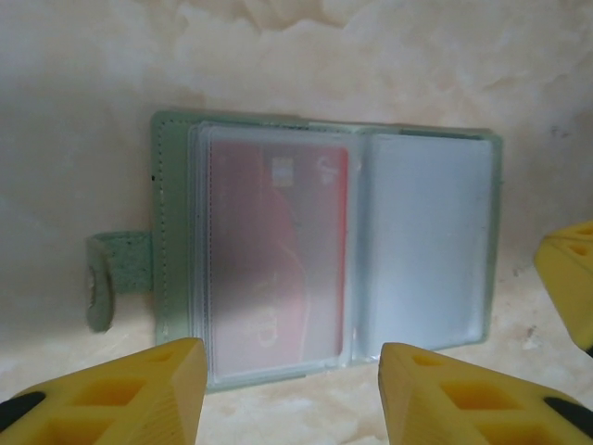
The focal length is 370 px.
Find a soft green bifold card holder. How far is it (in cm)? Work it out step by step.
Position in the image: (422, 250)
Endpoints: (283, 380), (301, 119)
Apparent span = √((301 − 283)² + (380 − 119)²) = 262 px
Actual span ≈ 10.5 cm
Depth = focal length × actual span ÷ apparent span = 370 × 10.5 ÷ 262 = 14.8 cm
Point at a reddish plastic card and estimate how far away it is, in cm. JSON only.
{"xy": [278, 260], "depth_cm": 13.9}
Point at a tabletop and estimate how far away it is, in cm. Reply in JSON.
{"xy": [371, 65], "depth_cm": 15.2}
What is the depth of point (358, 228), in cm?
14.9
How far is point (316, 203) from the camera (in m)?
0.141
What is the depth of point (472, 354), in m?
0.188
